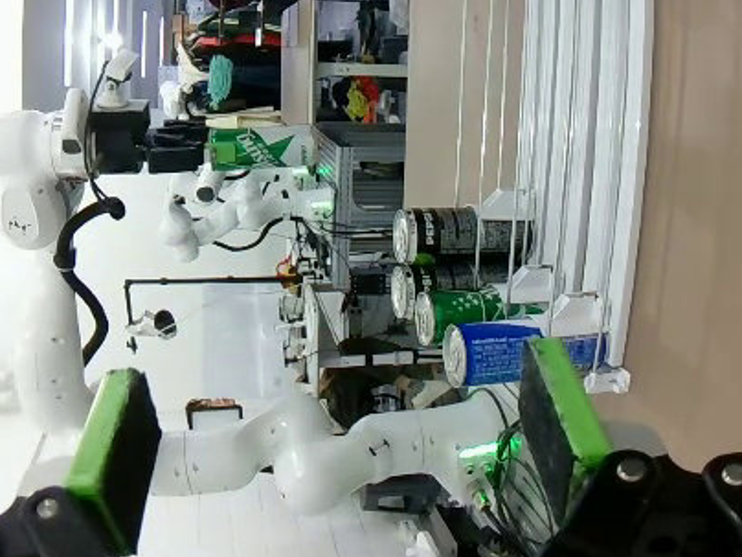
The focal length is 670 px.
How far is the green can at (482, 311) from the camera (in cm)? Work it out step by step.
Actual size: about 10.9 cm
Opposite edges: (413, 321), (528, 305)
Size in the image = sqrt((528 - 413)^2 + (321 - 305)^2) = 116 px
Distance = focal length * actual size / size in the image = 670 * 10.9 / 116 = 63.0 cm
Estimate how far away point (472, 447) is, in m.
1.066
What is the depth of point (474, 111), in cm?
85.4
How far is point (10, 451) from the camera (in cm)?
353.0
